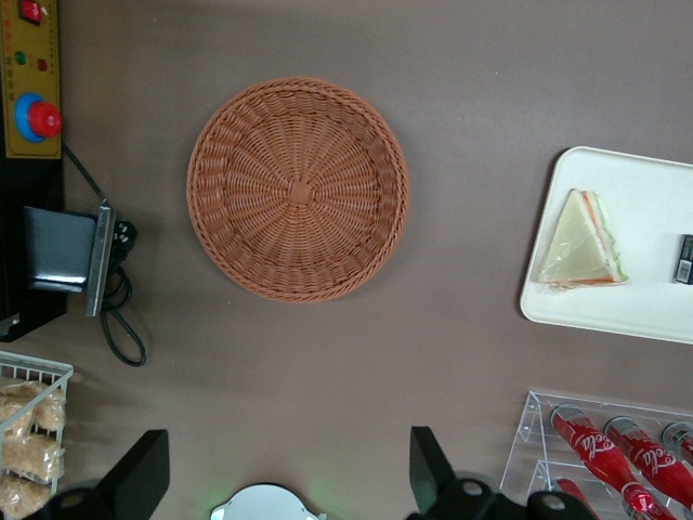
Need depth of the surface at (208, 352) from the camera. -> About 0.669 m.
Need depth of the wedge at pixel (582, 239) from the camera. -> About 0.612 m.
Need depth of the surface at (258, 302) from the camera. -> About 0.648 m.
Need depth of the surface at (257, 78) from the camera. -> About 0.568 m.
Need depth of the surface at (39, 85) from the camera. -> About 0.524 m.
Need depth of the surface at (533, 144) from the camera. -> About 0.593 m.
